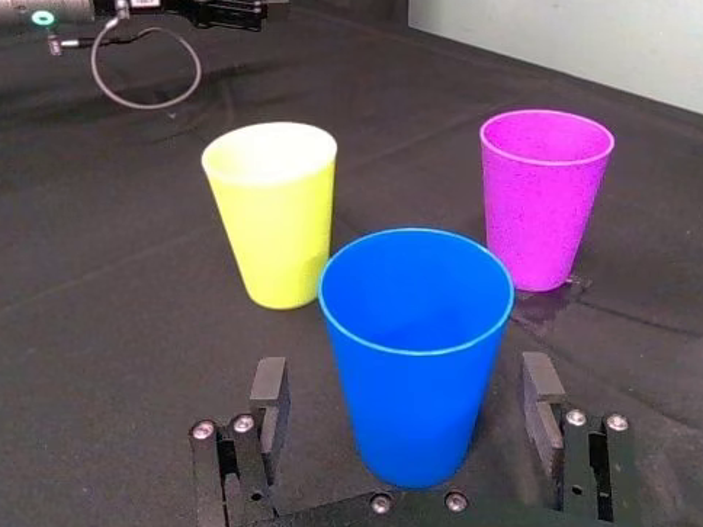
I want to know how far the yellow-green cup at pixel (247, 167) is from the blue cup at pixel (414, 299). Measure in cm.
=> Looks like 11.8 cm.
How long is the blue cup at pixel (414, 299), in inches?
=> Roughly 3.6 in at its longest.
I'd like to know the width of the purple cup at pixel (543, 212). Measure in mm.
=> Probably around 52 mm.
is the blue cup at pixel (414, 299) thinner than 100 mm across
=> Yep.
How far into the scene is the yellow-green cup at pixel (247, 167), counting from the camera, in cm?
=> The camera is 29.8 cm from the yellow-green cup at pixel (247, 167).
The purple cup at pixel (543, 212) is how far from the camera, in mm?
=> The camera is 268 mm from the purple cup at pixel (543, 212).
